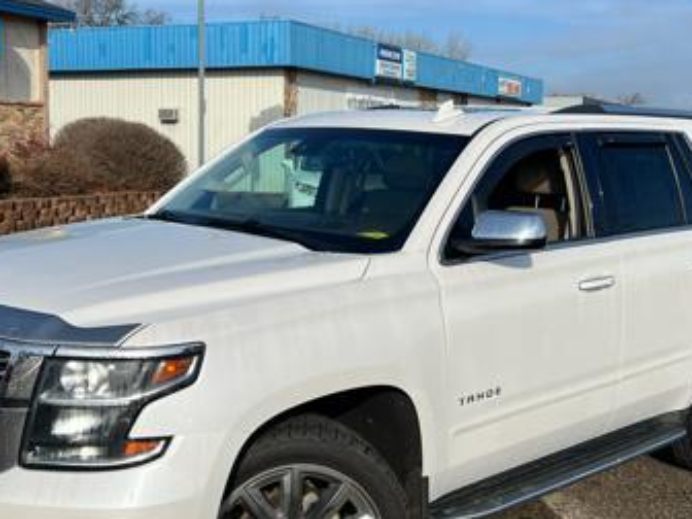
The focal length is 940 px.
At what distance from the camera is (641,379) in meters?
4.22

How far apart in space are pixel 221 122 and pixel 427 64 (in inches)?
475

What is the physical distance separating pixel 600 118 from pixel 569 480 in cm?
169

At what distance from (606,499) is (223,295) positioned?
8.91 ft

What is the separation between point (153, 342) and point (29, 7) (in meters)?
20.4

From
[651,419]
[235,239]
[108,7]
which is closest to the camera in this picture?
[235,239]

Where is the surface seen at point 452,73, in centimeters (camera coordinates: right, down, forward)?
(462, -814, 4069)

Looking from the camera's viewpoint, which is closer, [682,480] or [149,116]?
[682,480]

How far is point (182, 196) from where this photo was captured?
4.42 metres

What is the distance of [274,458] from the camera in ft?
9.26

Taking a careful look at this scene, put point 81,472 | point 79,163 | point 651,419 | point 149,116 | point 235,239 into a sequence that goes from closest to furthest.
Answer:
point 81,472
point 235,239
point 651,419
point 79,163
point 149,116

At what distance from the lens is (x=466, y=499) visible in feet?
11.4

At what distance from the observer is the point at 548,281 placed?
3716mm

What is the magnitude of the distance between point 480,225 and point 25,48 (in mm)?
20667

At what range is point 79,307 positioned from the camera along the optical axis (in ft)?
8.78

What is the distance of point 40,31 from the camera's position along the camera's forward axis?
72.7ft

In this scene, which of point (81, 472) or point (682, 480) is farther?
point (682, 480)

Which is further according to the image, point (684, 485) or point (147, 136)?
point (147, 136)

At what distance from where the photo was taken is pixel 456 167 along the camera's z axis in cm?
368

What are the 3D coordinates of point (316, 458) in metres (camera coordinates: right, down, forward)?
(-0.09, 0.61, 2.92)

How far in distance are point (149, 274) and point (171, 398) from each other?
531 millimetres

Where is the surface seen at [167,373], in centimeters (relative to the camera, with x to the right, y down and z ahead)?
(-49, 32, 261)

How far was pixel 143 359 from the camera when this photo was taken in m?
2.58
